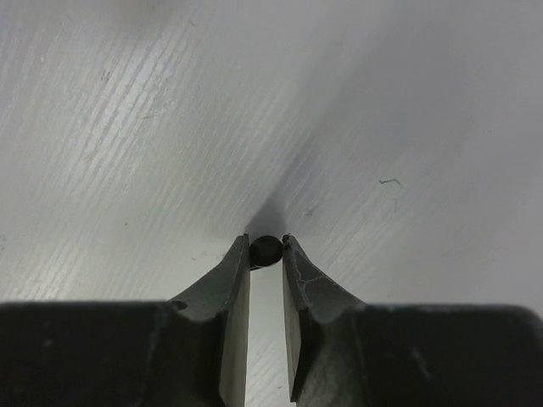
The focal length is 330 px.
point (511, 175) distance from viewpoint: 14.8 centimeters.
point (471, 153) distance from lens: 14.3 centimeters.
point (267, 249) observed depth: 14.7 centimeters.
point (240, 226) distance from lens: 15.2 centimeters.
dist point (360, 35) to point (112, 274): 15.1 centimeters.
